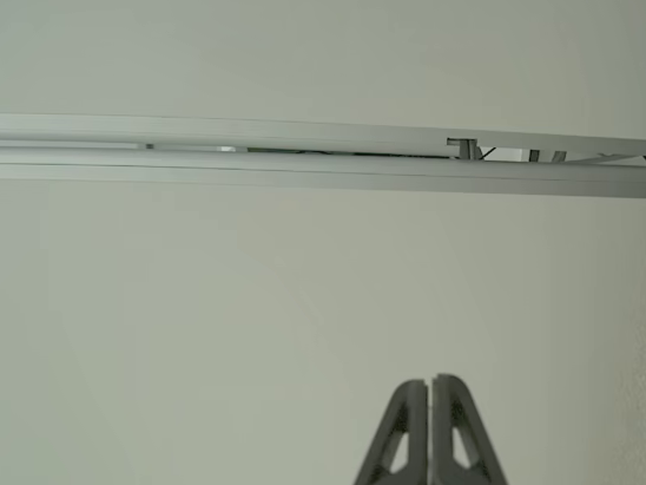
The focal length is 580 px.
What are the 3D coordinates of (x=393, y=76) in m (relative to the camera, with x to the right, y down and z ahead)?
(0.079, -0.183, 0.679)

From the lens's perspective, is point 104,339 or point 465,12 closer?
point 465,12

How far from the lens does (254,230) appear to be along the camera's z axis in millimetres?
761

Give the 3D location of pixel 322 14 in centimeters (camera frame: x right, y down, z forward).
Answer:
(0.3, -24.1, 67.9)

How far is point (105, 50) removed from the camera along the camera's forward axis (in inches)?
29.11

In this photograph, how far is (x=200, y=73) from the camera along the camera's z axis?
0.725 metres

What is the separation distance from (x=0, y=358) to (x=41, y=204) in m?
0.246

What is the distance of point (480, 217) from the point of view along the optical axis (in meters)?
0.701

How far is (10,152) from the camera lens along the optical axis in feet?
2.613

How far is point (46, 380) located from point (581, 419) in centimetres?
76.1

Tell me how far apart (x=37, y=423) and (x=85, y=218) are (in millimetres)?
338

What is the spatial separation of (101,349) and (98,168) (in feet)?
0.817

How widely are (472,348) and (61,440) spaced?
62.7cm

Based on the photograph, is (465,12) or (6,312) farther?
(6,312)

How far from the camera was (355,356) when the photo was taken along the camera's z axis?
783 mm

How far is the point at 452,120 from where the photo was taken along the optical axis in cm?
67.9

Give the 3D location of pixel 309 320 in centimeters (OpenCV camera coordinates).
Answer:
(-1.9, 10.3, 78.1)

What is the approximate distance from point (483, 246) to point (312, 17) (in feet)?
1.039

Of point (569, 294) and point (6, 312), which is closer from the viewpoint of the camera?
point (569, 294)

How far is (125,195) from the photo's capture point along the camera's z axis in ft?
2.557

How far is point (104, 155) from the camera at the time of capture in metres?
0.775
